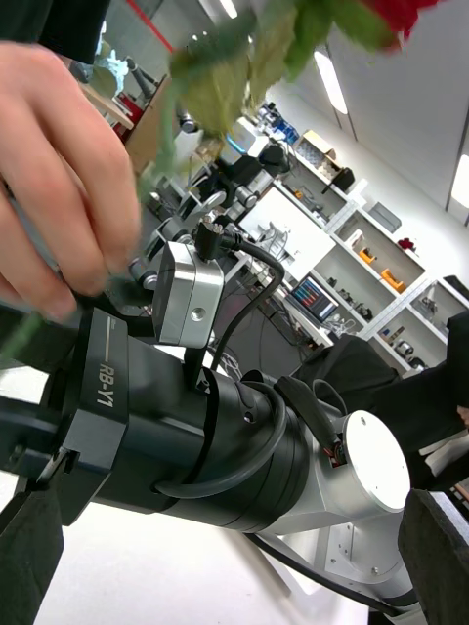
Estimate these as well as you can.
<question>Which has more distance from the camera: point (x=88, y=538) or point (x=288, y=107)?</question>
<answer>point (x=288, y=107)</answer>
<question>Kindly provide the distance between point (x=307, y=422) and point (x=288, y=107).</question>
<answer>272.3 inches</answer>
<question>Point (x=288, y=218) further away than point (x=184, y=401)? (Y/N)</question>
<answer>Y</answer>
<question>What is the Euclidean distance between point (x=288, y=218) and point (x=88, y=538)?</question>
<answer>111.3 inches</answer>
